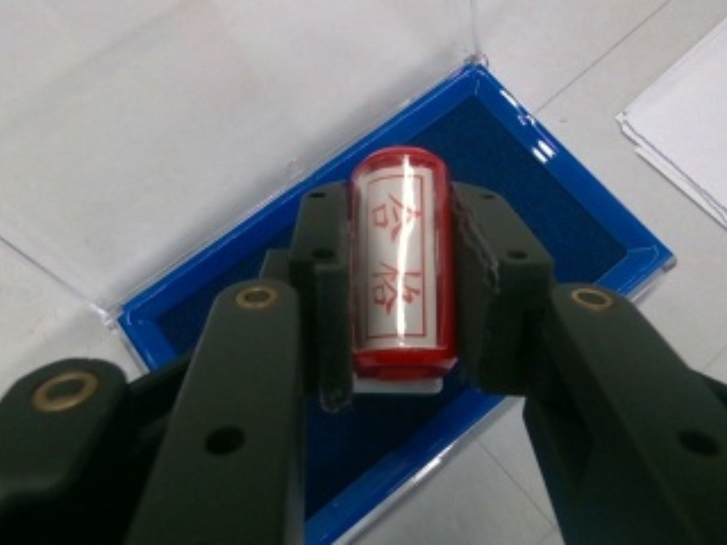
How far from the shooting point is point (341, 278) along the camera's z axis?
0.275 feet

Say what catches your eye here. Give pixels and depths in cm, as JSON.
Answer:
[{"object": "red stamp", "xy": [400, 266], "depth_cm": 10.0}]

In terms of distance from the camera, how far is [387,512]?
0.134 m

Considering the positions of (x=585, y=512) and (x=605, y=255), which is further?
(x=605, y=255)

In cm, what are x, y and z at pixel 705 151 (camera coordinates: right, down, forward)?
(11.2, -4.0, 16.0)

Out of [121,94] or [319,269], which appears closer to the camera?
[319,269]

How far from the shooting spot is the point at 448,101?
0.497ft

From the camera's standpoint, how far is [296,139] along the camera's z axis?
168mm

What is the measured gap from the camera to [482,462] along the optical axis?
0.138 metres

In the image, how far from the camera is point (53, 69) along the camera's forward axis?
0.179m

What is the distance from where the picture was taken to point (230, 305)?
7.8cm

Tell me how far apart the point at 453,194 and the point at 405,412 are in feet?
0.188

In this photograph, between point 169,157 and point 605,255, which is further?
point 169,157

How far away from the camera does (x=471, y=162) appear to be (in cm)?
14.7

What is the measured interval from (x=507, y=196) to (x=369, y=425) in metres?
0.076

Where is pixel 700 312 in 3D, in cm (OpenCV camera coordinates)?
(10.1, 1.2, 14.7)

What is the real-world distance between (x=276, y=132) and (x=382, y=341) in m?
0.100

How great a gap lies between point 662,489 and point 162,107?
0.178 meters
